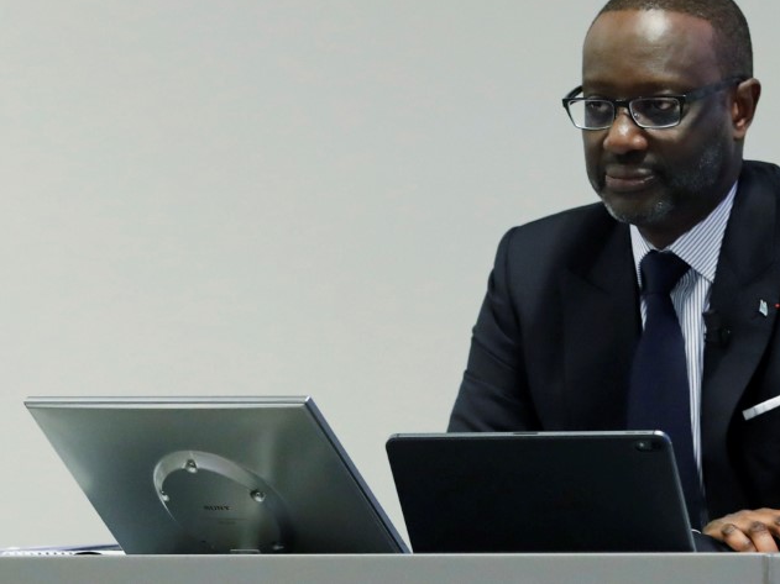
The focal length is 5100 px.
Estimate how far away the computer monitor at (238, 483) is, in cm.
439.0
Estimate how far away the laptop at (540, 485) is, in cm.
431.4
